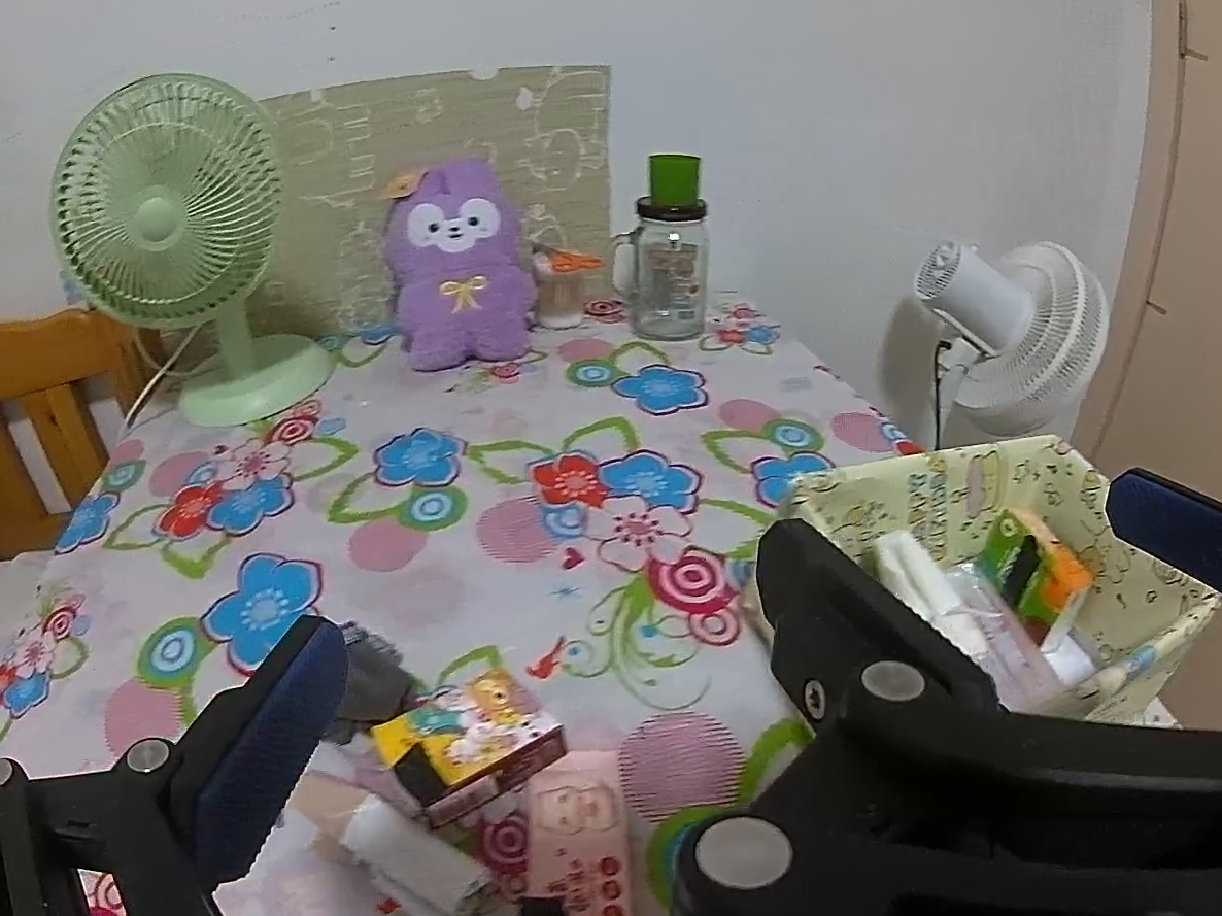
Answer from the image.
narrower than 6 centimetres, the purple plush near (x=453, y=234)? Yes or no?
no
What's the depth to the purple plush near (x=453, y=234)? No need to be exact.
roughly 59 centimetres
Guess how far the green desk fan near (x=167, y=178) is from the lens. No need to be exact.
roughly 36 centimetres
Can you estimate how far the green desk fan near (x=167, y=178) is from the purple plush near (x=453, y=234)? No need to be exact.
roughly 29 centimetres
